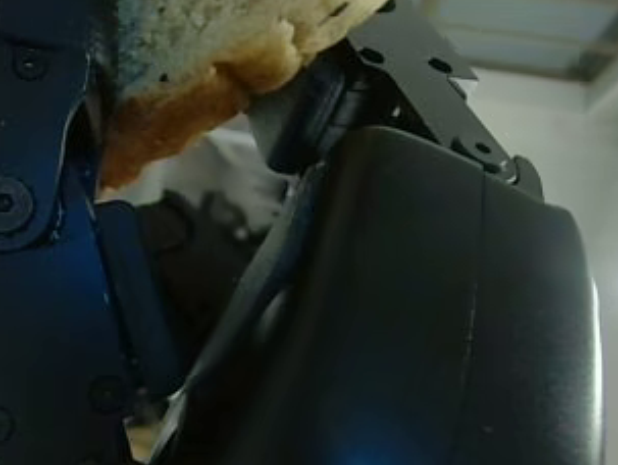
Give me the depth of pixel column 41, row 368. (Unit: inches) 2.7
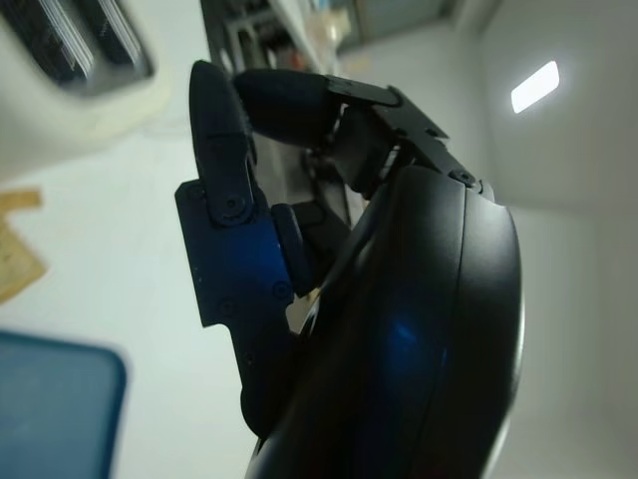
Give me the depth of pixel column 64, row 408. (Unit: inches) 9.7
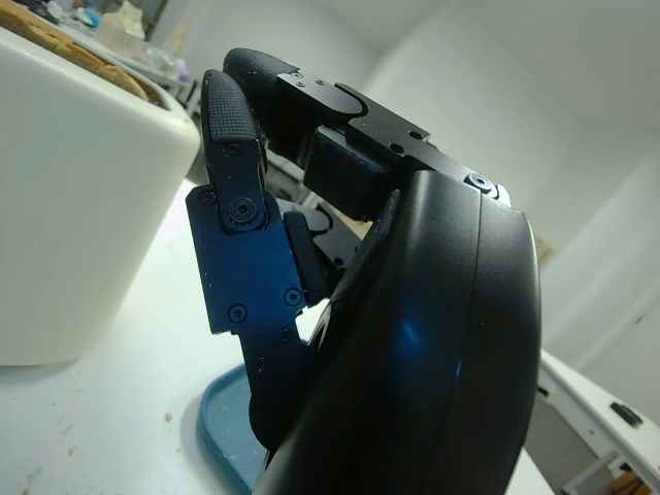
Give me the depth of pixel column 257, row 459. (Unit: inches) 7.5
